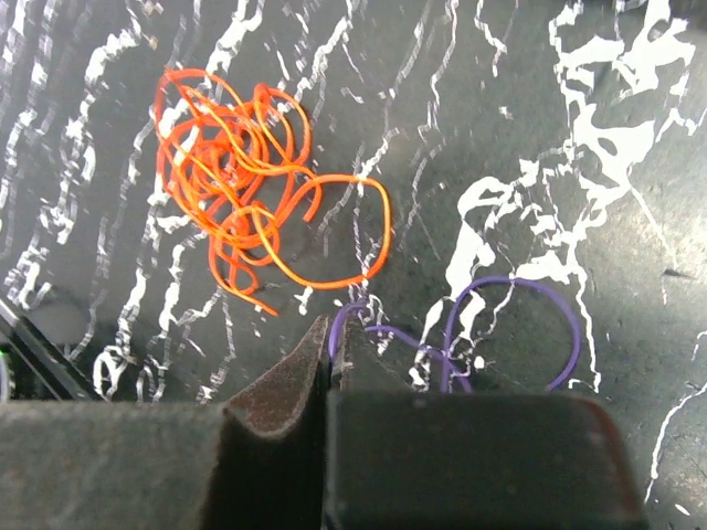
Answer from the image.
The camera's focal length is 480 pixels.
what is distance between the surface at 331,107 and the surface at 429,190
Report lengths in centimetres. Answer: around 7 centimetres
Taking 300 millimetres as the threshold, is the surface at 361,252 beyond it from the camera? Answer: no
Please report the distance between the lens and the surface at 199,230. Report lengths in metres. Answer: around 0.28 metres
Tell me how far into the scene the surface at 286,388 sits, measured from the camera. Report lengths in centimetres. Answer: around 9 centimetres
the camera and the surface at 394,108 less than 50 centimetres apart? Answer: yes
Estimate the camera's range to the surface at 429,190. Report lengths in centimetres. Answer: around 21 centimetres
